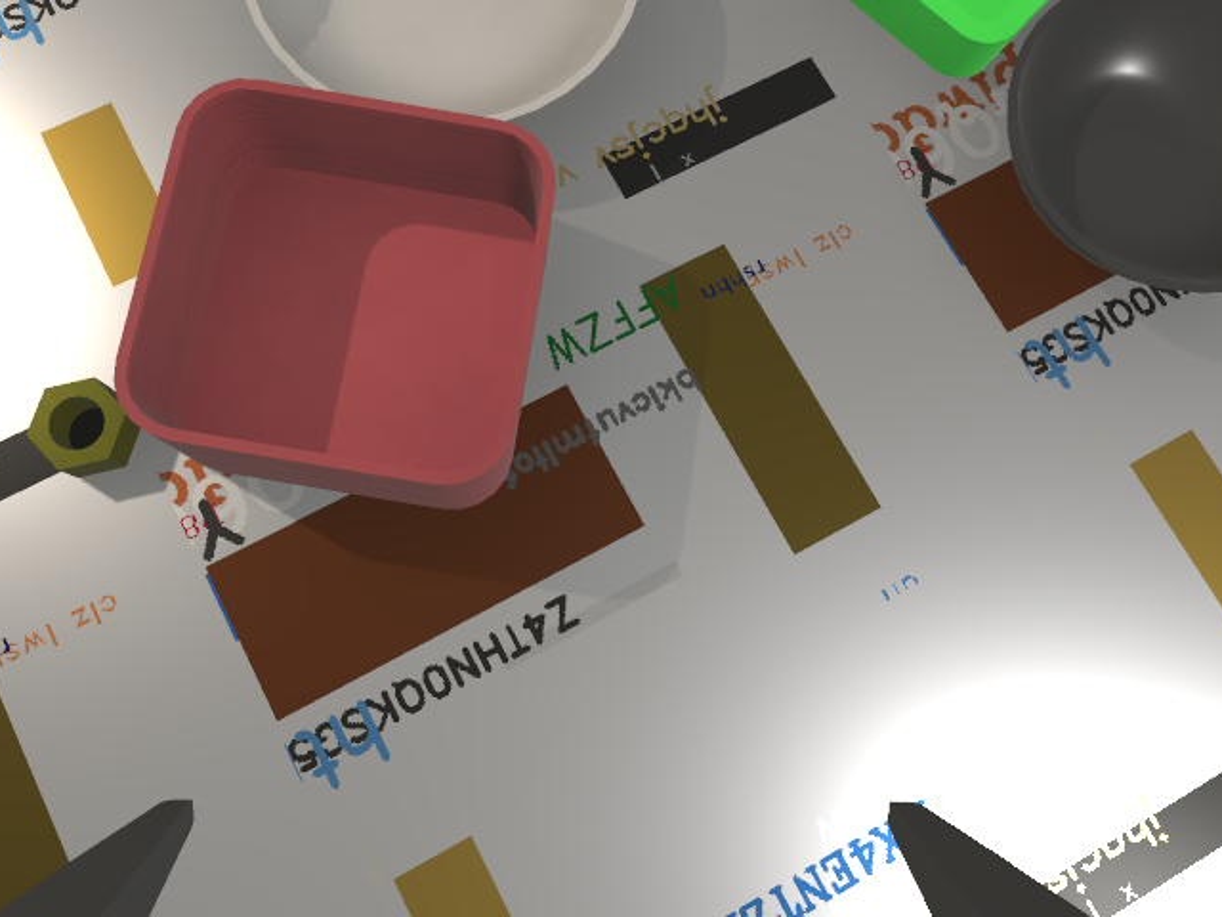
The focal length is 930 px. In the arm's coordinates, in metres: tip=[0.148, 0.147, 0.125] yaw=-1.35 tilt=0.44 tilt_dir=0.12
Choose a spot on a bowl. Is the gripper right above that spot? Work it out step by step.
Bowl: pixel (1177, 140)
Spot straight below the gripper: (517, 722)
Offset right in the picture ≈ 0.224 m
Offset up in the picture ≈ 0.192 m
Picture right, in the arm's axes = (cos(yaw), sin(yaw)) = (cos(-1.35), sin(-1.35)) = (0.219, -0.976)
Picture up, in the arm's axes = (-sin(yaw), cos(yaw)) = (0.976, 0.219)
Move = offset right × picture right + offset up × picture up = 0.224 × (0.219, -0.976) + 0.192 × (0.976, 0.219) = (0.236, -0.177) m
Target = tip + move = (0.148, 0.147) + (0.236, -0.177) = (0.384, -0.030) m
Length of the move = √(0.236² + (-0.177)²) = 0.295 m
Lined up (within 0.02 m)? 0.295 ≥ 0.02, so no
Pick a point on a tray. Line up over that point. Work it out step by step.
Tray: pixel (340, 293)
Spot straight below the gripper: (517, 722)
Offset right in the picture ≈ -0.057 m
Offset up in the picture ≈ 0.134 m
Picture right, in the arm's axes = (cos(yaw), sin(yaw)) = (cos(-1.35), sin(-1.35)) = (0.219, -0.976)
Picture up, in the arm's axes = (-sin(yaw), cos(yaw)) = (0.976, 0.219)
Move = offset right × picture right + offset up × picture up = -0.057 × (0.219, -0.976) + 0.134 × (0.976, 0.219) = (0.118, 0.085) m
Target = tip + move = (0.148, 0.147) + (0.118, 0.085) = (0.266, 0.232) m
Length of the move = √(0.118² + 0.085²) = 0.145 m
Lined up already (within 0.02 m)? 0.145 ≥ 0.02, so no
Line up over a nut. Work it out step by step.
Nut: pixel (62, 419)
Spot straight below the gripper: (517, 722)
Offset right in the picture ≈ -0.140 m
Offset up in the picture ≈ 0.091 m
Picture right, in the arm's axes = (cos(yaw), sin(yaw)) = (cos(-1.35), sin(-1.35)) = (0.219, -0.976)
Picture up, in the arm's axes = (-sin(yaw), cos(yaw)) = (0.976, 0.219)
Move = offset right × picture right + offset up × picture up = -0.140 × (0.219, -0.976) + 0.091 × (0.976, 0.219) = (0.058, 0.157) m
Target = tip + move = (0.148, 0.147) + (0.058, 0.157) = (0.206, 0.304) m
Length of the move = √(0.058² + 0.157²) = 0.167 m
Lined up already (within 0.02 m)? 0.167 ≥ 0.02, so no
